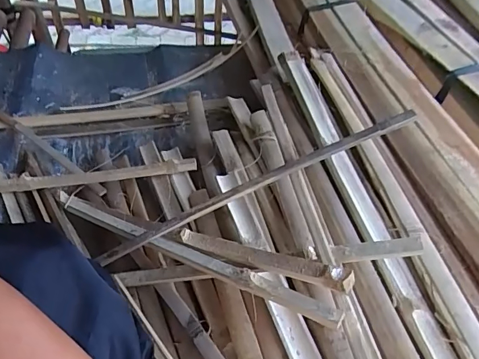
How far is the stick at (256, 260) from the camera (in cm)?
51.1
